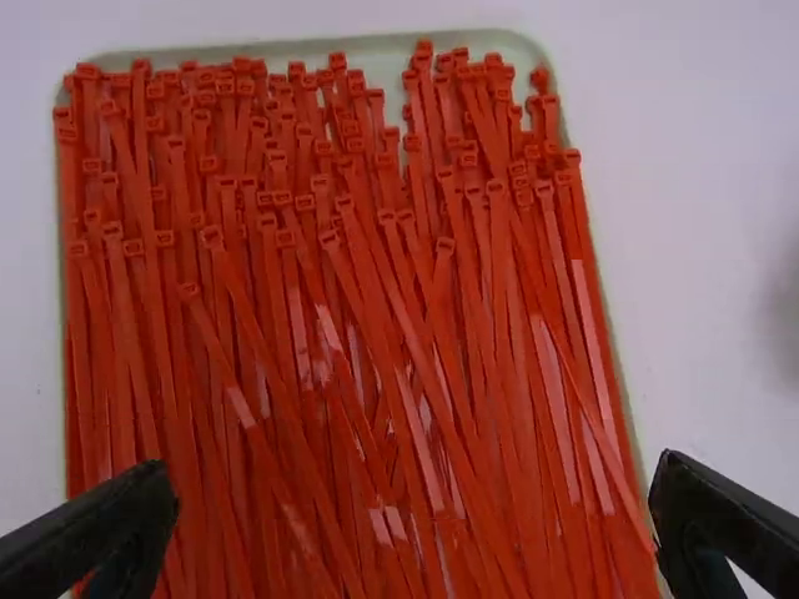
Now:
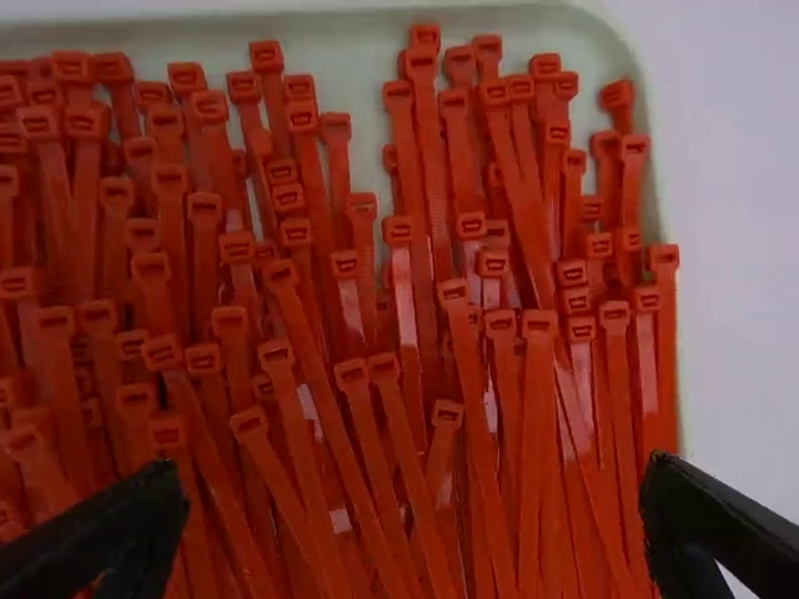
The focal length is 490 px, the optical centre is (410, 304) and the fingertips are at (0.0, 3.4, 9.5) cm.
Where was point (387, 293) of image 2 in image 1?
[406, 182]
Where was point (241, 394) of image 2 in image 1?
[325, 223]
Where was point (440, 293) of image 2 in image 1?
[437, 176]
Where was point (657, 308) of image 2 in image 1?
[569, 182]
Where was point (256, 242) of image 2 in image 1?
[333, 149]
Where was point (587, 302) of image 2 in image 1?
[527, 182]
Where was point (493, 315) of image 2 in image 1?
[469, 186]
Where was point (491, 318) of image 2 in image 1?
[468, 188]
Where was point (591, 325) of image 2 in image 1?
[530, 194]
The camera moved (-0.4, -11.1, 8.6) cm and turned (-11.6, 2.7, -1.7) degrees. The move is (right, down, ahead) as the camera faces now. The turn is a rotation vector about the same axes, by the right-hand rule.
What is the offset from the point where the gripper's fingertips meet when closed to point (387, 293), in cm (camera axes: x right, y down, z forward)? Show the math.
Same point in image 1: (406, 182)
Lens distortion: small
With the camera's turn undone = (406, 182) rotated by (11.6, -2.7, 1.7) degrees = (387, 69)
Shift in y = 69 - 293 = -224 px
Pixels from centre = 69 - 304 = -235 px
Depth = (focal length * move down - pixels from centre * move ahead) / shift = (490 * (-11.1) - (-235) * 8.6) / (-224) = (-5439 - (-2021)) / (-224) = -3418 / (-224) = 15.3 cm
Right of the camera = (x - centre x) * depth / focal length = (387 - 410) * 15.3 / 490 = -0.7 cm
Down from the camera = (y - centre y) * depth / focal length = (293 - 304) * 15.3 / 490 = -0.3 cm
Offset = (right, down, depth) - fingertips = (-0.7, -0.3, 15.3) - (0.0, 3.4, 9.5) = (-0.7, -3.7, 5.8) cm
Between the fingers? no
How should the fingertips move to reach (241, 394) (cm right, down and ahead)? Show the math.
Same point in image 1: (325, 223)
Lens distortion: small
With the camera's turn undone = (325, 223) rotated by (11.6, -2.7, 1.7) degrees = (299, 112)
Shift in y = 112 - 394 = -282 px
Pixels from centre = 112 - 304 = -192 px
Depth = (focal length * move down - pixels from centre * move ahead) / shift = (490 * (-11.1) - (-192) * 8.6) / (-282) = (-5439 - (-1651.2)) / (-282) = -3787.8 / (-282) = 13.4 cm
Right of the camera = (x - centre x) * depth / focal length = (241 - 410) * 13.4 / 490 = -4.6 cm
Down from the camera = (y - centre y) * depth / focal length = (394 - 304) * 13.4 / 490 = 2.5 cm
Offset = (right, down, depth) - fingertips = (-4.6, 2.5, 13.4) - (0.0, 3.4, 9.5) = (-4.6, -0.9, 3.9) cm
Between the fingers? no
